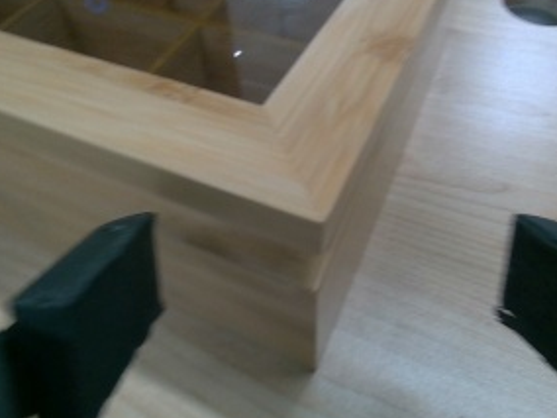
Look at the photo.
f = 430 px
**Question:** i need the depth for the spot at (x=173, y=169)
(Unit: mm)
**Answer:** Around 100 millimeters.

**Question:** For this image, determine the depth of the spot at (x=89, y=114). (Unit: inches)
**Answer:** Around 4.4 inches.

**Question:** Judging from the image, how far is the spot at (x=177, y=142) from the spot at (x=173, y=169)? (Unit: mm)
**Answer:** Around 8 millimeters.

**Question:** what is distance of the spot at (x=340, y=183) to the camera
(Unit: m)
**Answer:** Around 0.095 meters.

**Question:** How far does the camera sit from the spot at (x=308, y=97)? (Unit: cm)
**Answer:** Around 11.2 centimeters.

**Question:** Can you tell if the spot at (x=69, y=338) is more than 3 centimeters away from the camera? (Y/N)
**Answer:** Y.

